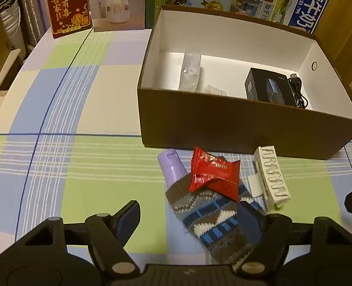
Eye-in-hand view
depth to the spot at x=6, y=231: 0.237 metres
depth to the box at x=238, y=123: 0.274 metres
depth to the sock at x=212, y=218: 0.235 metres
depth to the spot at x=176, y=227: 0.274 metres
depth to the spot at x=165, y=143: 0.326 metres
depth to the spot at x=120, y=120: 0.359 metres
